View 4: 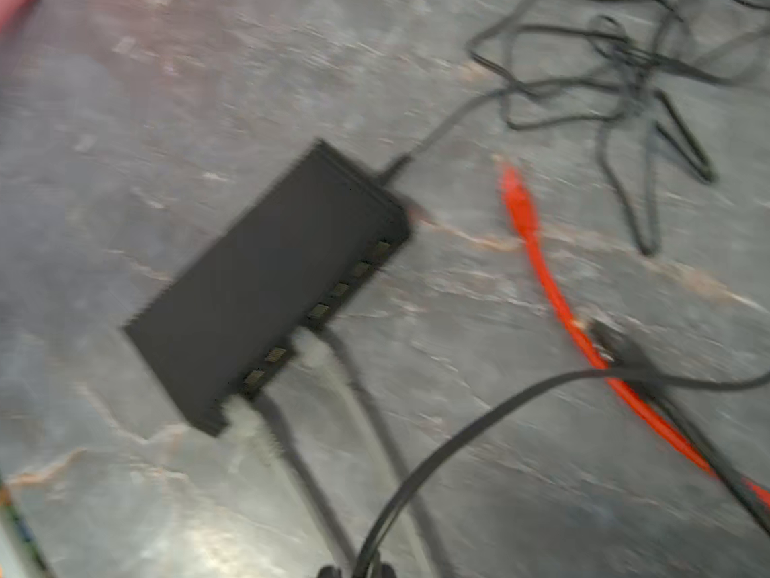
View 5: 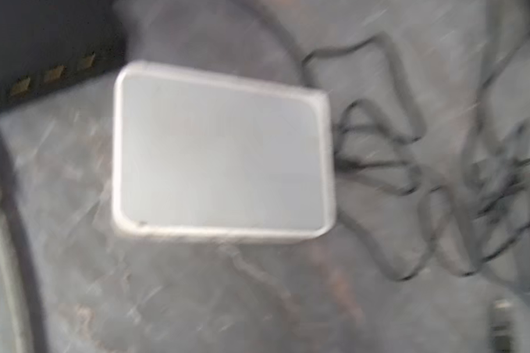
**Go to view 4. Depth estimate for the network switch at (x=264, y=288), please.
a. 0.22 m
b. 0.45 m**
a

